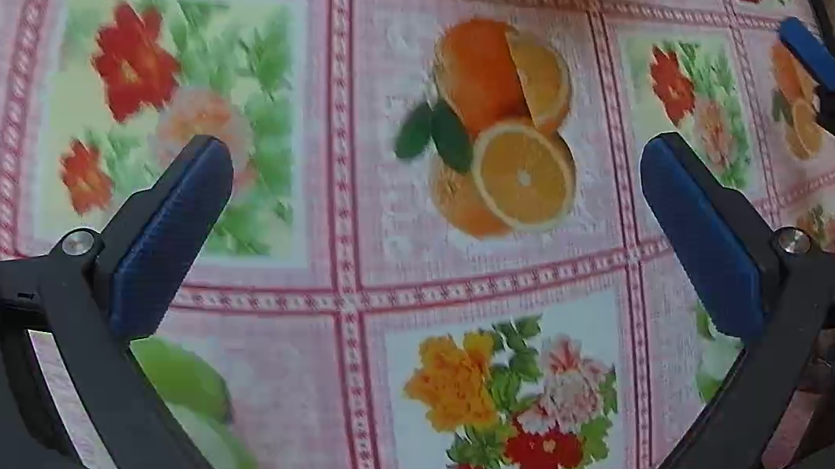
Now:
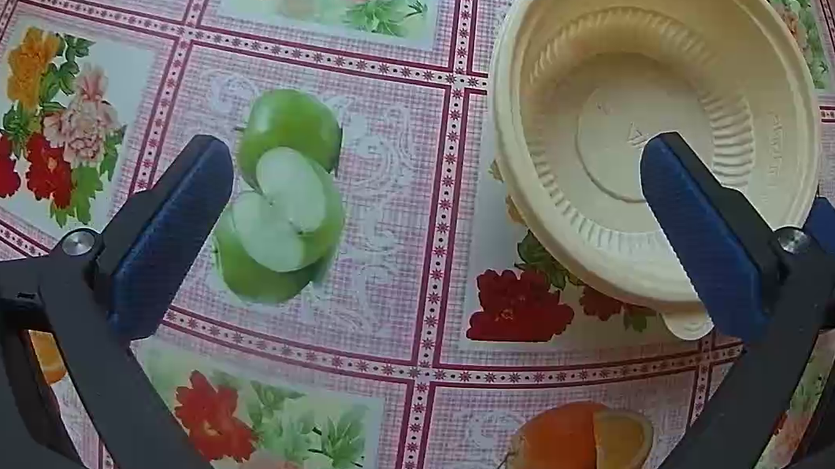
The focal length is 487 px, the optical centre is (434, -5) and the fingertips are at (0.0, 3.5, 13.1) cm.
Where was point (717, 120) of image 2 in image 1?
out of view
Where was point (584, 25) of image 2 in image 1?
out of view
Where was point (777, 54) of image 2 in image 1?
out of view
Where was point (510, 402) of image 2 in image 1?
[424, 8]
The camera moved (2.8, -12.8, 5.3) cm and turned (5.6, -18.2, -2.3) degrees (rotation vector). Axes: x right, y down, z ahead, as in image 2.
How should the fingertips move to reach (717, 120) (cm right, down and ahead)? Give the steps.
Same point in image 1: out of view, so can't triangulate
Depth by eye ~ 19.4 cm
Right of the camera ~ 13.2 cm
Down from the camera ~ 5.8 cm
From the fingertips = (right, down, depth) - fingertips = (13.2, 5.8, 19.4) - (0.0, 3.5, 13.1) = (13.2, 2.3, 6.3) cm
Would the fingertips close on that exact spot? no
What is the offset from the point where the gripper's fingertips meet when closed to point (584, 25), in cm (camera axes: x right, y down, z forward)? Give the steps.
Same point in image 1: out of view, so can't triangulate
Depth by eye ~ 20.2 cm
Right of the camera ~ 6.4 cm
Down from the camera ~ 1.3 cm
From the fingertips = (right, down, depth) - fingertips = (6.4, 1.3, 20.2) - (0.0, 3.5, 13.1) = (6.4, -2.2, 7.1) cm
Would the fingertips close on that exact spot? no
